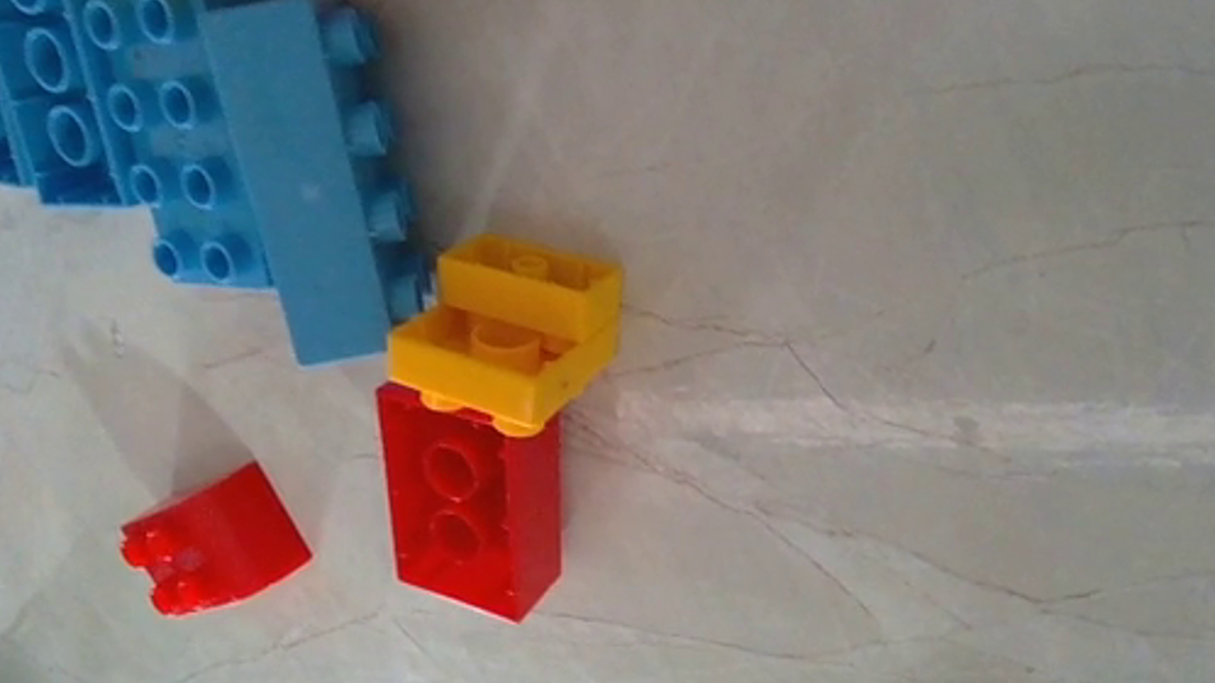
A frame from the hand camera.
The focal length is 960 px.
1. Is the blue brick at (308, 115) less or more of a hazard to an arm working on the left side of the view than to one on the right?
More
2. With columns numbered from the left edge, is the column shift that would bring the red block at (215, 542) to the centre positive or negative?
Positive
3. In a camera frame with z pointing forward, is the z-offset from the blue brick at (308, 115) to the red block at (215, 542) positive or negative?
Positive
